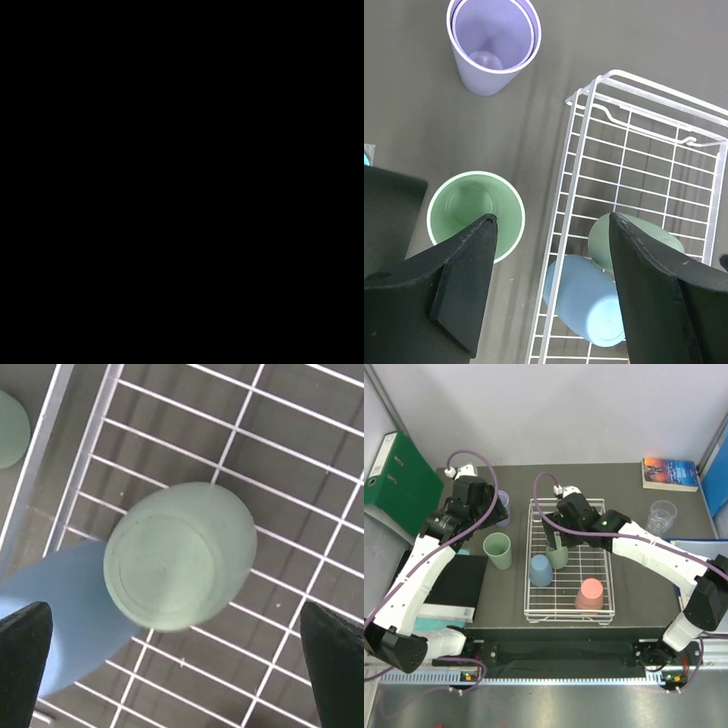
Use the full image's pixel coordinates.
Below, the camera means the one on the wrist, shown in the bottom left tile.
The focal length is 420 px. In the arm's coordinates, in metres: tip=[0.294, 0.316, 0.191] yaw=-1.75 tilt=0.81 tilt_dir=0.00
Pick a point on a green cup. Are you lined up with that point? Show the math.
Green cup: pixel (180, 554)
Going straight down, the gripper lands at: (185, 599)
Gap right in the picture ≈ -0.002 m
Gap up in the picture ≈ 0.018 m
Picture right, in the arm's axes = (cos(yaw), sin(yaw)) = (cos(-1.75), sin(-1.75)) = (-0.178, -0.984)
Picture up, in the arm's axes = (-sin(yaw), cos(yaw)) = (0.984, -0.178)
Move = gap right × picture right + gap up × picture up = -0.002 × (-0.178, -0.984) + 0.018 × (0.984, -0.178) = (0.018, -0.001) m
Goal = tip + move = (0.294, 0.316) + (0.018, -0.001) = (0.312, 0.315) m
Distance to move = √(0.018² + (-0.001)²) = 0.018 m
Lined up (within 0.02 m)? 0.018 < 0.02, so yes
